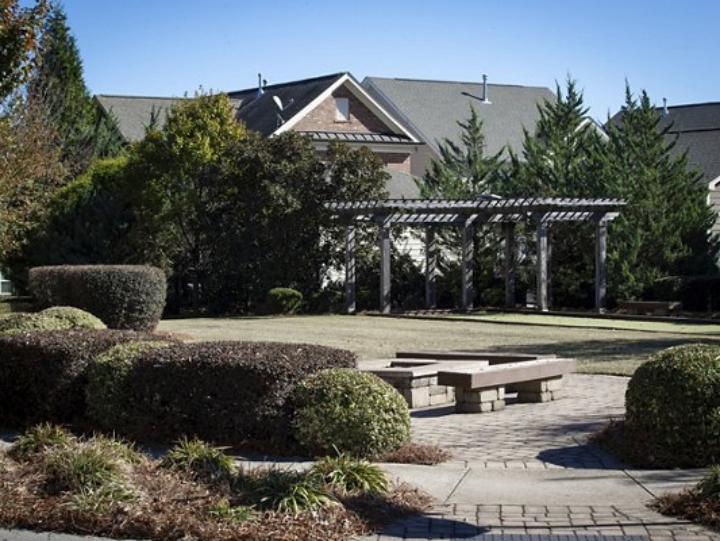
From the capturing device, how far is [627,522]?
764cm

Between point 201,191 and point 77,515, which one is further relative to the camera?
point 201,191

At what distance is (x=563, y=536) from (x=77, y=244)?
2956cm

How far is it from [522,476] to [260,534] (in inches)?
109

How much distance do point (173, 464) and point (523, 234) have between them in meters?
31.7

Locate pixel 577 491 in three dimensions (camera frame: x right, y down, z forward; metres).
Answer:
(1.63, 1.65, 8.63)

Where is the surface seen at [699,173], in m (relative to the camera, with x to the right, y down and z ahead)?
(12.42, -3.54, 42.32)

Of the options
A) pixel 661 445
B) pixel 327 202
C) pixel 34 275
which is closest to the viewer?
pixel 661 445

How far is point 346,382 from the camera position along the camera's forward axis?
10179mm

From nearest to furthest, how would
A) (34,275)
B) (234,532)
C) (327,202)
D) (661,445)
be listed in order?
(234,532) < (661,445) < (34,275) < (327,202)

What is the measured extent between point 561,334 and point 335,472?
1814 centimetres

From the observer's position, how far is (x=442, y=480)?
908cm

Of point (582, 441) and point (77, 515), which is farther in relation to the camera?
point (582, 441)

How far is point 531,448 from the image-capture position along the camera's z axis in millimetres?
10852

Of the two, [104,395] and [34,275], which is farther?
[34,275]

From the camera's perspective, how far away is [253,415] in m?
10.6

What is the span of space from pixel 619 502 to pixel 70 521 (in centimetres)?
382

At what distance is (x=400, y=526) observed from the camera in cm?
774

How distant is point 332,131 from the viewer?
48745 mm

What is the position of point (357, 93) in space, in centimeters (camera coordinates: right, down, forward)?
(-12, -751, 4913)

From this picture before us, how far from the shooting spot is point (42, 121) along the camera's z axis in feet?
117

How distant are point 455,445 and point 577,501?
2799 millimetres

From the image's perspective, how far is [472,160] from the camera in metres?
40.9
